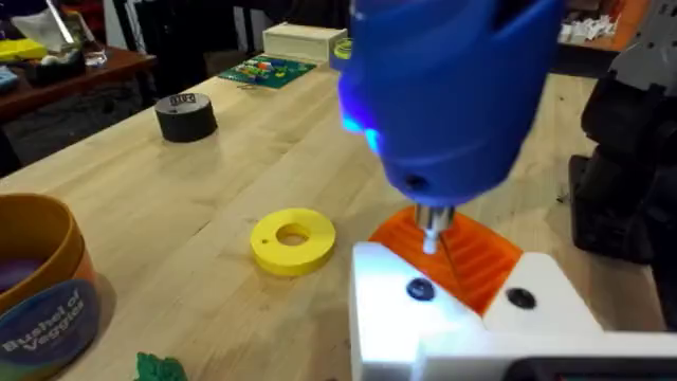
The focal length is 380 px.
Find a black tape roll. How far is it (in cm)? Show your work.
Location: (184, 111)
Opposite edges: (160, 124), (212, 110)
Size in the image = √((212 - 160)² + (124 - 110)²) = 54 px
True size ≈ 8.2 cm
Depth = focal length · true size / size in the image = 380 · 8.2 / 54 = 57.7 cm
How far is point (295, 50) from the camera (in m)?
0.960
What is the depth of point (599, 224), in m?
0.417
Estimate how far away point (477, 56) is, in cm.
7.3
